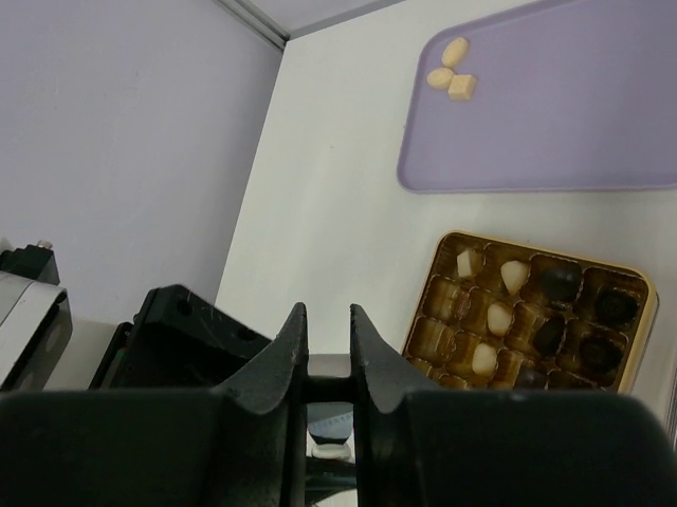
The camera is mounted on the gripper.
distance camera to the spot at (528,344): 36.6 centimeters
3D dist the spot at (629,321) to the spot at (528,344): 8.2 centimeters
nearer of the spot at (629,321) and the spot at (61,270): the spot at (629,321)
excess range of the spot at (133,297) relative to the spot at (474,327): 29.5 centimeters
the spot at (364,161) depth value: 58.4 centimeters
